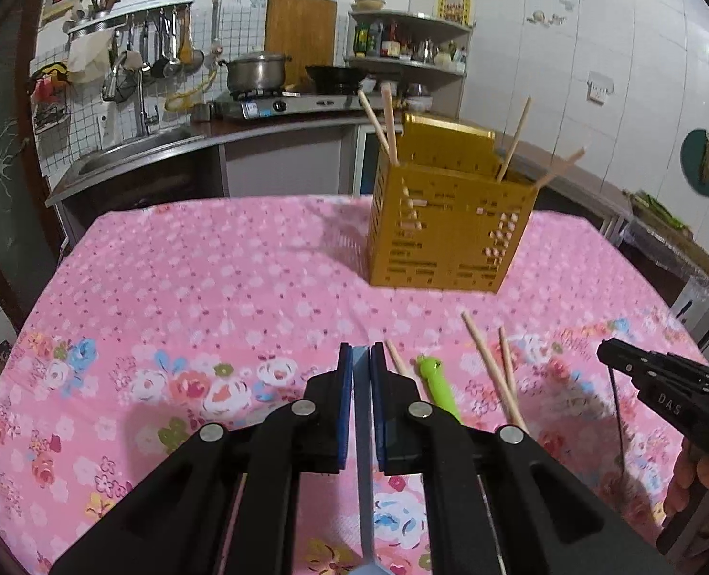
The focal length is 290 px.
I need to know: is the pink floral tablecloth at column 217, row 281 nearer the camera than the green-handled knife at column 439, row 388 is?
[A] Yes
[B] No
B

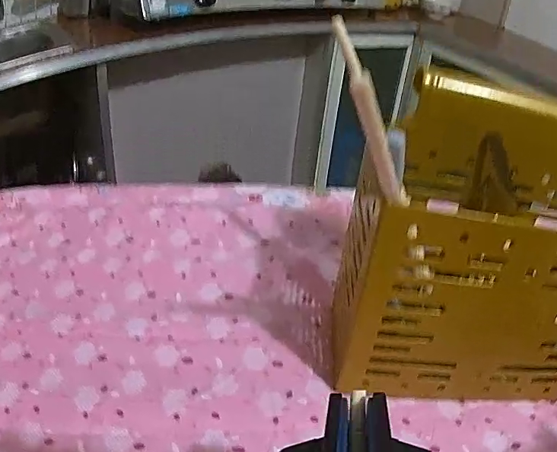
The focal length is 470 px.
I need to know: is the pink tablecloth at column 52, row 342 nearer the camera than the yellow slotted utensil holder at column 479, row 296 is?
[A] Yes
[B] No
B

